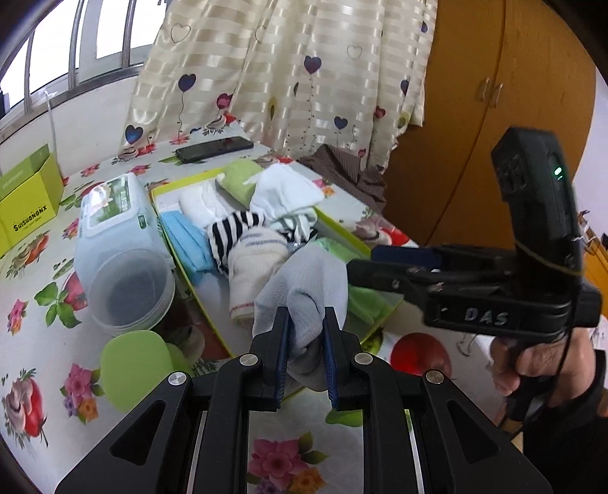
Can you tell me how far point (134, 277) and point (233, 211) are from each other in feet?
0.489

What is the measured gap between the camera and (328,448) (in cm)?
12.1

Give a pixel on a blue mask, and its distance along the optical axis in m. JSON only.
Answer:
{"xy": [186, 239], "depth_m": 0.192}

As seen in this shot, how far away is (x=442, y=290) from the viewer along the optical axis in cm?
8.9

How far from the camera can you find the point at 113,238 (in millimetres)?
153

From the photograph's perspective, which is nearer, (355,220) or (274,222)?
(274,222)

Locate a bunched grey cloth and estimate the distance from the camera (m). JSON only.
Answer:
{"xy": [304, 280], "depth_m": 0.125}

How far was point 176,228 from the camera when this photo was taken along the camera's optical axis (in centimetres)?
19.6

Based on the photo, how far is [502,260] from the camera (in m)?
0.121

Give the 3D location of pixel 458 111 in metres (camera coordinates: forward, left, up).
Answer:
(0.596, -0.578, 0.531)

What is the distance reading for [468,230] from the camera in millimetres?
761

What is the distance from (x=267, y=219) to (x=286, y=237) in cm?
2.4

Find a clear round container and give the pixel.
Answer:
(129, 289)

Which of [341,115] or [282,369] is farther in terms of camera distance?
[341,115]

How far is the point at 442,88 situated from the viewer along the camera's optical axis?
0.593m

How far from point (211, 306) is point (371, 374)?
0.485 ft

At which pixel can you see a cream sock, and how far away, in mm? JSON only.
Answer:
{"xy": [254, 262], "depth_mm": 164}

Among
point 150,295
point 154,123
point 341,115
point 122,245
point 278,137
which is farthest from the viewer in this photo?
point 341,115

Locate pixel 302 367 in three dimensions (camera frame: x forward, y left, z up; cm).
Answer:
(10.7, 0.0, -5.6)

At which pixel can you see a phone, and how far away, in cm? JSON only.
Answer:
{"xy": [213, 148], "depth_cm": 43.1}

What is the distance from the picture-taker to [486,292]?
8.2 centimetres

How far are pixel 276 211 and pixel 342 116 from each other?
0.668 metres

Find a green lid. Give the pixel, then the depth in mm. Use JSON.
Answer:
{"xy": [132, 368], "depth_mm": 88}
